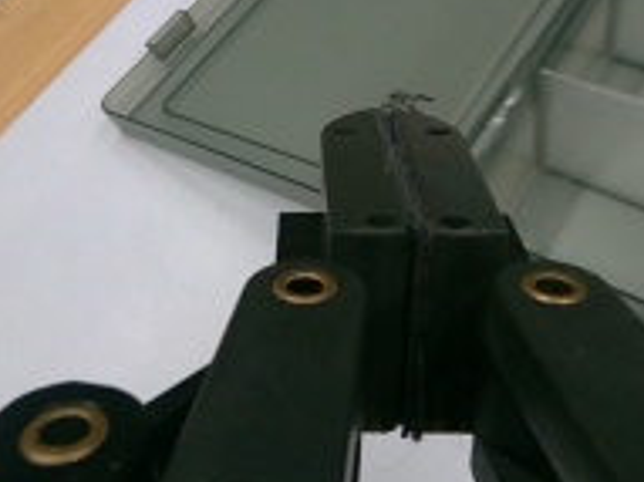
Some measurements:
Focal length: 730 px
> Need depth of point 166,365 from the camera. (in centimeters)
21
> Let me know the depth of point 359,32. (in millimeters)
258
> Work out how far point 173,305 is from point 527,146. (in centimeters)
11
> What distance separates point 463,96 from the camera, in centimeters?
23
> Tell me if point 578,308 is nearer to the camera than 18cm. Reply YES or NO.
YES
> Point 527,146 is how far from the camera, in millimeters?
198
